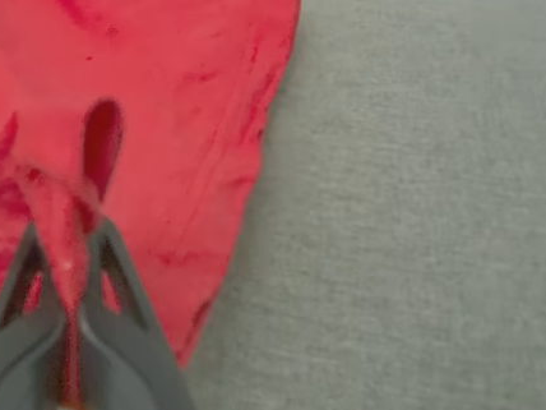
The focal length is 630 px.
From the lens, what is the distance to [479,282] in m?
0.204

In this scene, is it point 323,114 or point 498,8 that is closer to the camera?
point 323,114

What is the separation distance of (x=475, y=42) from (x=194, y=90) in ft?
0.401

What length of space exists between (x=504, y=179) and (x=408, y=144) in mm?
31

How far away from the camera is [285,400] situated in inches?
6.68

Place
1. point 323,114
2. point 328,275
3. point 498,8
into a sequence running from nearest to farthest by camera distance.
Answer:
1. point 328,275
2. point 323,114
3. point 498,8

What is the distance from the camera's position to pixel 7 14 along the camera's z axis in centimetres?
27.7

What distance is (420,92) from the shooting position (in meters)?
0.263

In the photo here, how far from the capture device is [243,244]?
0.656ft

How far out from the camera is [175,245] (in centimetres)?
18.7

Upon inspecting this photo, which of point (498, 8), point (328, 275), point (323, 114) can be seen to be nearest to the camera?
point (328, 275)

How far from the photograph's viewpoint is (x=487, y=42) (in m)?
0.294

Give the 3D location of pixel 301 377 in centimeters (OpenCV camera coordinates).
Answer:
(0.7, 4.5, 17.5)

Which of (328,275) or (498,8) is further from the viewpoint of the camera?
(498,8)

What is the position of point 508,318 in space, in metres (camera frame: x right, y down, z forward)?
(0.061, 0.031, 0.198)

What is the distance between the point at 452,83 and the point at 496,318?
0.105 metres

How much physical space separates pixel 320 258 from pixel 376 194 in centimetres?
3.4

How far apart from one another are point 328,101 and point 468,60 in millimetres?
65

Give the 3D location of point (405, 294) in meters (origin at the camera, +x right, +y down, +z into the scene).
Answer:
(0.035, 0.025, 0.198)

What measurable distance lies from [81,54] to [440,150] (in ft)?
0.464

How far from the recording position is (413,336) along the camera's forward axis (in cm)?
18.9

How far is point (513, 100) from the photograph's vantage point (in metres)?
0.265
